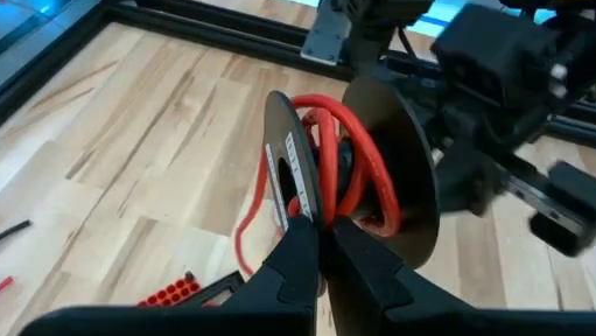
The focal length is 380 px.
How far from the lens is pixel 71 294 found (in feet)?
0.958

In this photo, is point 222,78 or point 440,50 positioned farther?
point 222,78

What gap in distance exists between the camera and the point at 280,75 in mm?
514

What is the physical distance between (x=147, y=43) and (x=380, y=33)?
314 millimetres

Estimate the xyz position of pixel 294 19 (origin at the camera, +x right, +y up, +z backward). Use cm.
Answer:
(-0.6, 23.6, -59.9)

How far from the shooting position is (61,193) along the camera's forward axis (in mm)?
347

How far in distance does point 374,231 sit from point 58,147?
37.5 centimetres

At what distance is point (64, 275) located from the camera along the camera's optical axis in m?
0.300

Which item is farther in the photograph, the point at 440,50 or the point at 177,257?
the point at 177,257

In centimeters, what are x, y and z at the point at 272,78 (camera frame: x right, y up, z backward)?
(-3.5, 11.9, -50.6)

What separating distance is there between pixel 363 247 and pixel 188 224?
29.5cm

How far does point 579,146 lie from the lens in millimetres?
517

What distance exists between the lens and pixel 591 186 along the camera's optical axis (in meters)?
0.193

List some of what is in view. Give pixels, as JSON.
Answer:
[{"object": "red cord", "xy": [240, 237]}]

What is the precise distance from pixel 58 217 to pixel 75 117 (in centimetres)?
13.2

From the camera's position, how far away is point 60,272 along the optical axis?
11.87 inches

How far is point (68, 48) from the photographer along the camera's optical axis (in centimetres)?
46.7

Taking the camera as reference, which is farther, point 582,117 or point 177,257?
point 582,117
